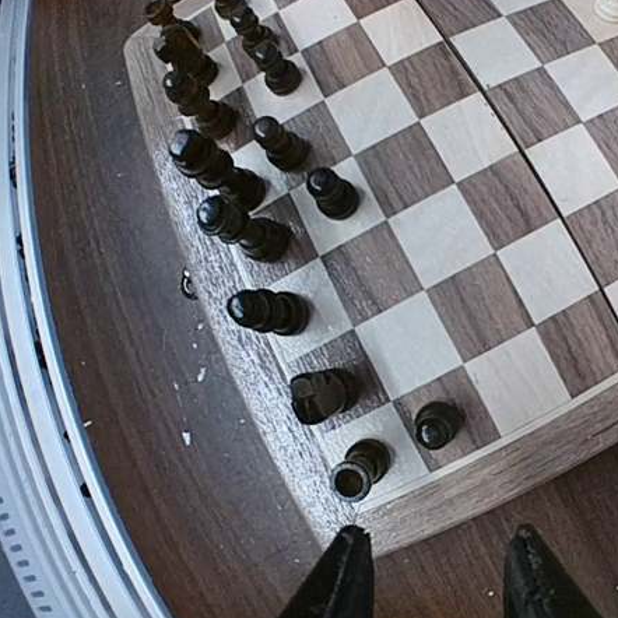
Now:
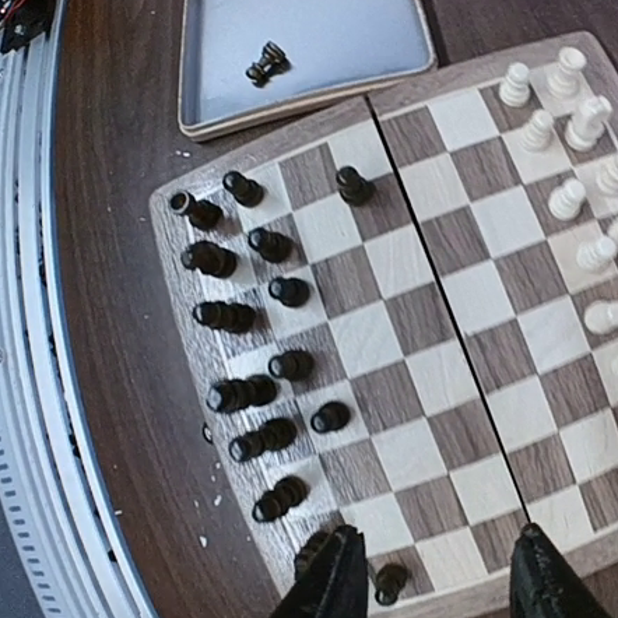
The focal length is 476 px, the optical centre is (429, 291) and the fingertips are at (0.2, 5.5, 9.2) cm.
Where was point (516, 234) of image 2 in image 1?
out of view
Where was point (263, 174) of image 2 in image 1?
out of view
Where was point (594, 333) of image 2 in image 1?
out of view
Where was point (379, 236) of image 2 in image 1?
[376, 12]
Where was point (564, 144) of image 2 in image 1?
out of view
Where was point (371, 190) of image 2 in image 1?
out of view
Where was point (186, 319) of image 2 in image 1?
[163, 156]
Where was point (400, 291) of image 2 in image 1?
[406, 56]
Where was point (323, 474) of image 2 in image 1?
[330, 284]
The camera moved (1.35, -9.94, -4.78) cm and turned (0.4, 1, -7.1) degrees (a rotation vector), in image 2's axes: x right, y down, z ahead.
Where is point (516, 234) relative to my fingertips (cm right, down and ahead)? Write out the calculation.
Match in image 1: out of view, so can't triangulate
Estimated depth ≈ 23.5 cm
Right of the camera = (x - centre x) × depth / focal length = (516 - 429) × 23.5 / 476 = 4.3 cm
Down from the camera = (y - centre y) × depth / focal length = (234 - 291) × 23.5 / 476 = -2.8 cm
From the fingertips = (right, down, depth) - fingertips = (4.3, -2.8, 23.5) - (0.2, 5.5, 9.2) = (4.1, -8.3, 14.3) cm
If I closed now, would that point be between the fingertips? no
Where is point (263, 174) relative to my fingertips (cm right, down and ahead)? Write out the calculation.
Match in image 1: out of view, so can't triangulate
Estimated depth ≈ 24.5 cm
Right of the camera ≈ -9.1 cm
Down from the camera ≈ -6.4 cm
From the fingertips = (right, down, depth) - fingertips = (-9.1, -6.4, 24.5) - (0.2, 5.5, 9.2) = (-9.3, -11.9, 15.3) cm
If I closed now, would that point be between the fingertips? no
